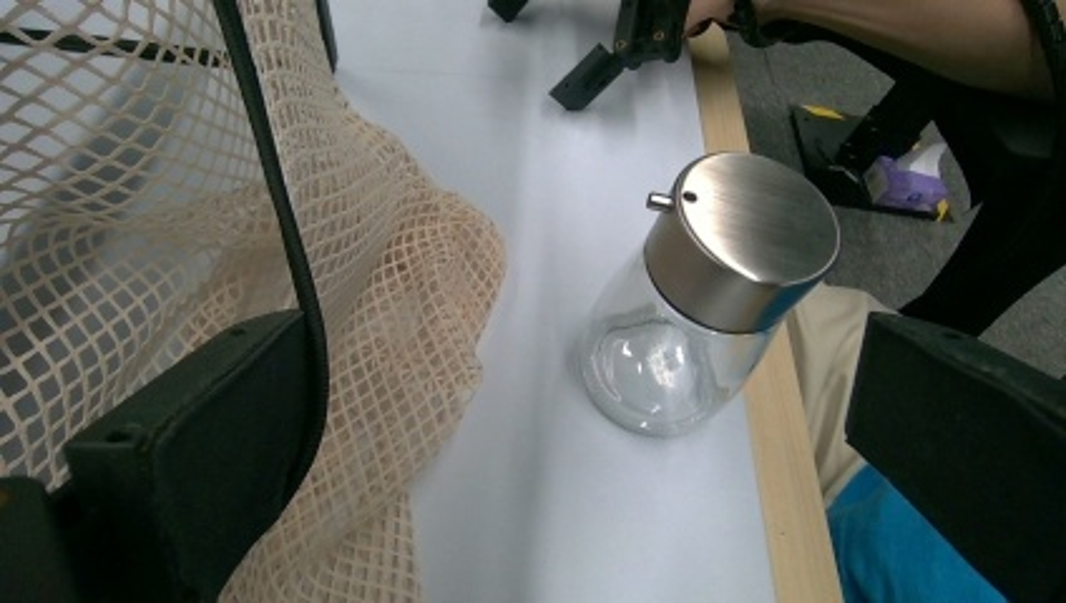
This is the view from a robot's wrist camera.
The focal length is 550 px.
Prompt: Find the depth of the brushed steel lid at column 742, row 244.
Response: roughly 0.150 meters

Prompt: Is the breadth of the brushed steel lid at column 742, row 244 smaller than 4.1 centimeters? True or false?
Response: false

